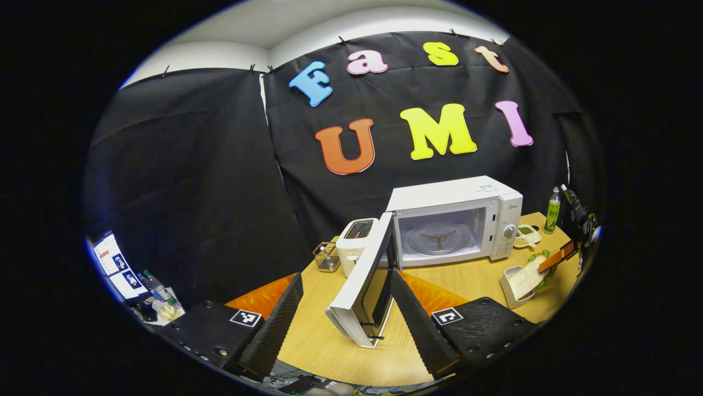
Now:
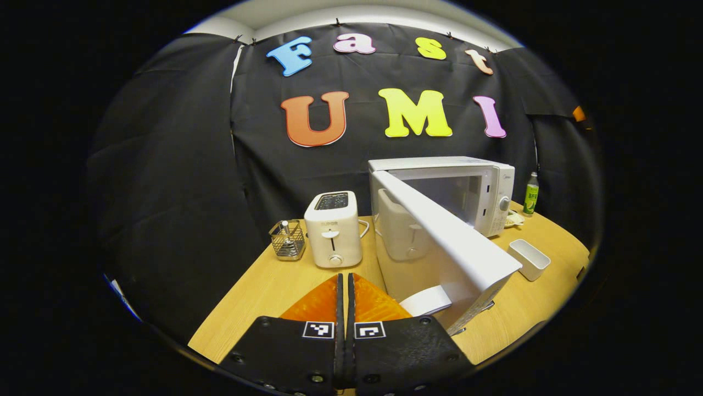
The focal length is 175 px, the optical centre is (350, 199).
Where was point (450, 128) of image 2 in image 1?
[474, 143]
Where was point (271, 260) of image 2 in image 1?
[314, 271]
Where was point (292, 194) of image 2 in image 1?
[335, 215]
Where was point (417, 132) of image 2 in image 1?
[442, 151]
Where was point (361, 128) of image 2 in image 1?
[389, 153]
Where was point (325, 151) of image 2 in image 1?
[360, 177]
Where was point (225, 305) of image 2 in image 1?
hidden
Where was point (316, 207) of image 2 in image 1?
[347, 234]
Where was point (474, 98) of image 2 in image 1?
[496, 104]
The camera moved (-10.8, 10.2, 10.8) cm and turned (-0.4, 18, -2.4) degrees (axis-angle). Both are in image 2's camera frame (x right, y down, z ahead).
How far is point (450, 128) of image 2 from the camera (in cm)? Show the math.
Match in image 1: (474, 143)
Lens distortion: too large to triangulate
Depth ~ 71.2 cm
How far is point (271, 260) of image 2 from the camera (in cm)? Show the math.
Match in image 1: (314, 271)
Lens distortion: too large to triangulate
Depth ~ 42.9 cm
